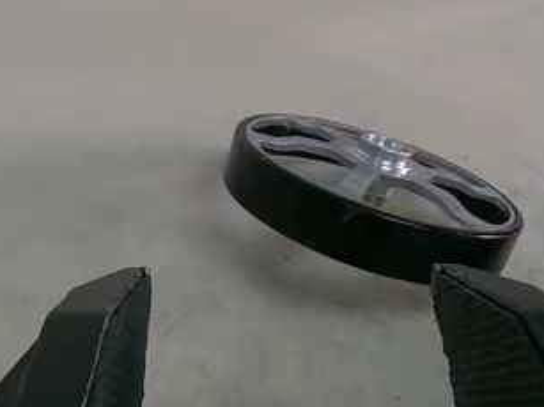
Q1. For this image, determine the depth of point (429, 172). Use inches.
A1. 8

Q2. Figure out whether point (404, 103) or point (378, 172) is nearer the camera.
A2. point (378, 172)

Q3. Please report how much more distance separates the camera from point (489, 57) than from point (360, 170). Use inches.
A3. 6

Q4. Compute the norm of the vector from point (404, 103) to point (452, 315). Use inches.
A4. 8

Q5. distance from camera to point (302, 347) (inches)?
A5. 7

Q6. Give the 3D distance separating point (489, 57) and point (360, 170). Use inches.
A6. 7

